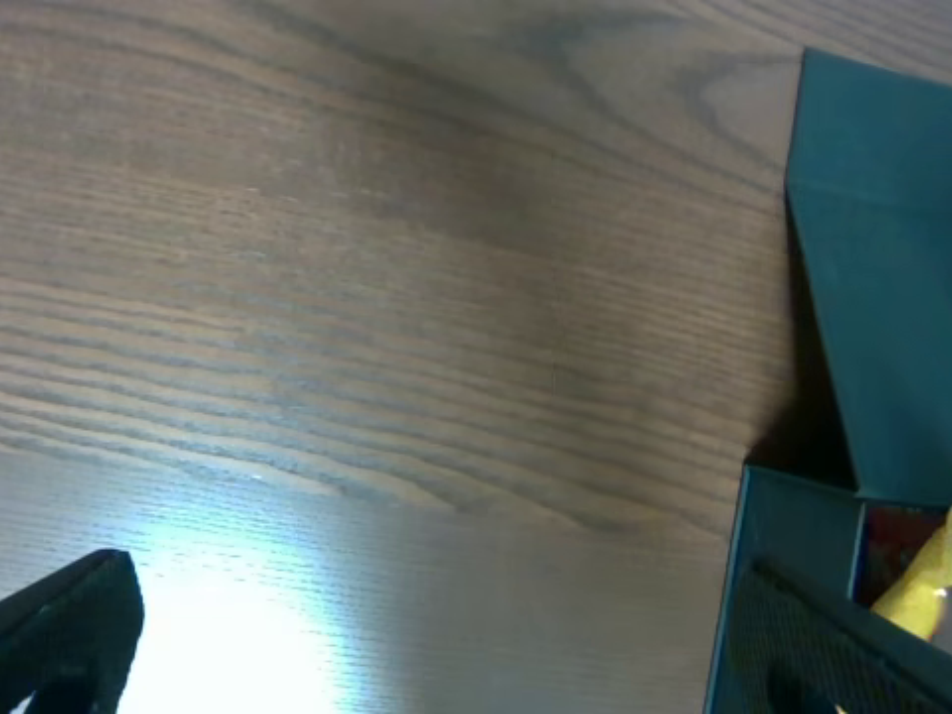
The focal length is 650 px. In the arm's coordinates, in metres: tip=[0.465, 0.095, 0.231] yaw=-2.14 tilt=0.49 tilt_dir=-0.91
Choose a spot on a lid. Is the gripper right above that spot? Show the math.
Lid: pixel (925, 159)
Where the gripper would land: (343, 426)
Offset right in the picture ~ 0.345 m
Offset up in the picture ~ 0.159 m
Picture right, in the arm's axes = (cos(yaw), sin(yaw)) = (cos(-2.14), sin(-2.14)) = (-0.539, -0.842)
Picture up, in the arm's axes = (-sin(yaw), cos(yaw)) = (0.842, -0.539)
Move = offset right * picture right + offset up * picture up = 0.345 * (-0.539, -0.842) + 0.159 * (0.842, -0.539) = (-0.052, -0.376) m
Target = tip + move = (0.465, 0.095) + (-0.052, -0.376) = (0.413, -0.281) m
Distance to move = sqrt((-0.052)**2 + (-0.376)**2) = 0.380 m
Lined up (within 0.02 m)? 0.380 >= 0.02, so no
